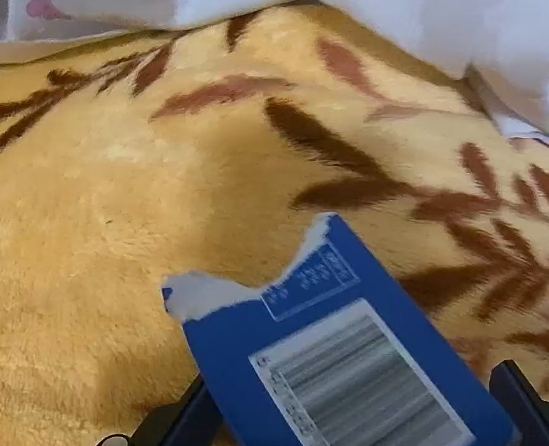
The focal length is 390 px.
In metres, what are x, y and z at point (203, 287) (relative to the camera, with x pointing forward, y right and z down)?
(0.083, -0.016, 0.014)

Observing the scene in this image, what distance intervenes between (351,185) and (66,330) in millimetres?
132

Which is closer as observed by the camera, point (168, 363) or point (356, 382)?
point (356, 382)

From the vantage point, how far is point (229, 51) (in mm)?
224

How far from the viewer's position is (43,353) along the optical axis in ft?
0.387

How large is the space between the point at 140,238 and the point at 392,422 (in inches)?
4.66

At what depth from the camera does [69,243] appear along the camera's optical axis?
0.147m

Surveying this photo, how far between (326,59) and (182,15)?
0.099 m

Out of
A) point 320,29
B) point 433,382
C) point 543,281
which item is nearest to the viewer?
point 433,382

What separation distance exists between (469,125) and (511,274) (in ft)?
0.330

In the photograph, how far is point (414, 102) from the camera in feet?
0.690

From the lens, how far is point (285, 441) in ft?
0.201

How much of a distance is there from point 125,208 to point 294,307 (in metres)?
0.107

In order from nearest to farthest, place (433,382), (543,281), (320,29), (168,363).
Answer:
(433,382) < (168,363) < (543,281) < (320,29)

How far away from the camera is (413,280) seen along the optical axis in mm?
140

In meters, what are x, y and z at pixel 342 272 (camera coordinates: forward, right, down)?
(0.084, 0.015, 0.011)

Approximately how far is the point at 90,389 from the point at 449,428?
4.37 inches

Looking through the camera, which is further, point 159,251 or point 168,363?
point 159,251

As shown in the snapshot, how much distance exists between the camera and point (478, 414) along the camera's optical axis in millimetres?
61

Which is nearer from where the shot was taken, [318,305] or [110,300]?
[318,305]

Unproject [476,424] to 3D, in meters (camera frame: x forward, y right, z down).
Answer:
(0.060, 0.038, 0.039)

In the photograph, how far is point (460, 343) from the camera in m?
0.124

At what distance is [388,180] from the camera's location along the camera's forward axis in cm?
17.0
